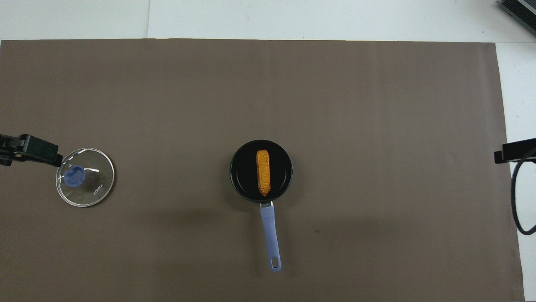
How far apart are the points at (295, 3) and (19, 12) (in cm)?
91.2
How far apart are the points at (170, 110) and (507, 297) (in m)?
1.135
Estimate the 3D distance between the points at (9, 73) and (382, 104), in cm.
119.6
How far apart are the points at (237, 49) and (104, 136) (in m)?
0.497
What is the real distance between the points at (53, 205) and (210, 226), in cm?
46.9
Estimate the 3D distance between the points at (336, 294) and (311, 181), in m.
0.329
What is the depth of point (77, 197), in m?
0.851
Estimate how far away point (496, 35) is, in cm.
94.5
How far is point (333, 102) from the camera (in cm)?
90.0
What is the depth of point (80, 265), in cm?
81.9
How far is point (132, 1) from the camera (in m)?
0.951
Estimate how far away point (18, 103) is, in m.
0.894
